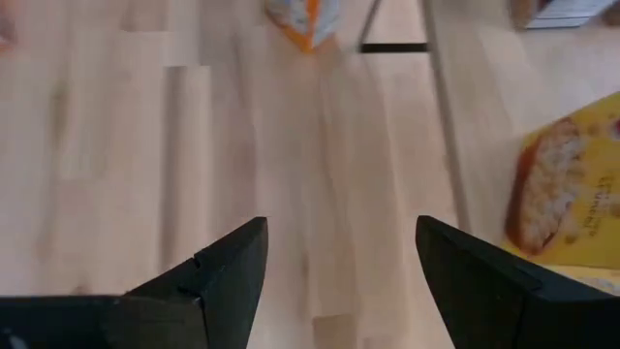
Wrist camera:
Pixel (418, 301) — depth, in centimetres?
29.0
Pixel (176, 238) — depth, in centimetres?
28.1
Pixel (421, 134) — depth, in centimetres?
32.7
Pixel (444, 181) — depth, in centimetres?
31.8
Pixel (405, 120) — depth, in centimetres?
32.9
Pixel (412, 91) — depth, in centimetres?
33.7
